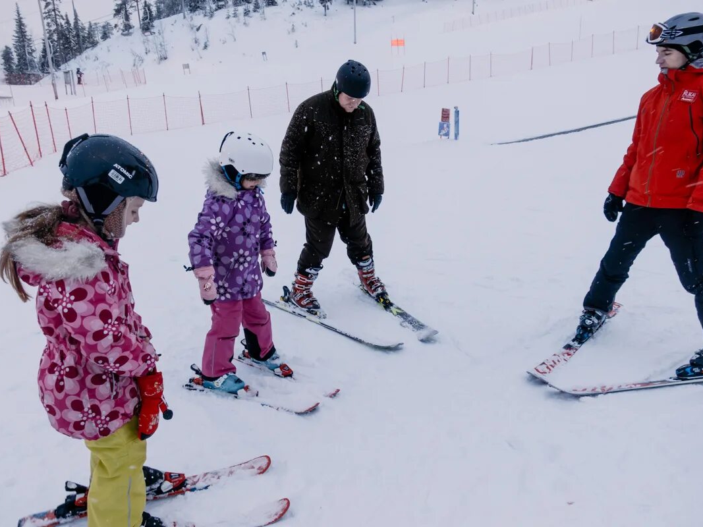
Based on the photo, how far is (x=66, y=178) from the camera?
1.71 meters

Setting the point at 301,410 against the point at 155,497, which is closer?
the point at 155,497

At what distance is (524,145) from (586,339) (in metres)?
7.46

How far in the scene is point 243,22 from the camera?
5212cm

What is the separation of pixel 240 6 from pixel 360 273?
6185cm

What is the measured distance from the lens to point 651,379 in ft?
10.5

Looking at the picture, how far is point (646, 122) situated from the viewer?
3224mm

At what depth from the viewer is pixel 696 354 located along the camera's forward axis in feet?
10.5

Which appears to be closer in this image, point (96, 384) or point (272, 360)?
point (96, 384)

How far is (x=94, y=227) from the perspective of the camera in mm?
1771

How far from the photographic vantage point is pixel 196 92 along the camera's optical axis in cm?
3024

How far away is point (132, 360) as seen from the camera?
5.84 ft

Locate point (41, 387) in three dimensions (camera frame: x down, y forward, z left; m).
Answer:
(0.45, 1.84, 1.14)

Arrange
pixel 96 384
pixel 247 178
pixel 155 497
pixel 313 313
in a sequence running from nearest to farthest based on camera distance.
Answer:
pixel 96 384, pixel 155 497, pixel 247 178, pixel 313 313

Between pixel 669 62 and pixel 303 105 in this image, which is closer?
pixel 669 62

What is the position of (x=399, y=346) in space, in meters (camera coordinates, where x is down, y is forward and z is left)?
(0.63, 3.82, -0.36)

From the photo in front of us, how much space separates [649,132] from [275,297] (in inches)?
125

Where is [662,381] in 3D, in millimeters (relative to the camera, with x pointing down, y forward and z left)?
(715, 3078, -1890)

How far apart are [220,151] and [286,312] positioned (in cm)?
178

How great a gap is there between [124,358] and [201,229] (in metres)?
1.21

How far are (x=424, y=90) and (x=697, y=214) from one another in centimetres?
2169

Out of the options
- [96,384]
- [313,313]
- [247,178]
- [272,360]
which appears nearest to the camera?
[96,384]

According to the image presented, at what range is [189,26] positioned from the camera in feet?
180
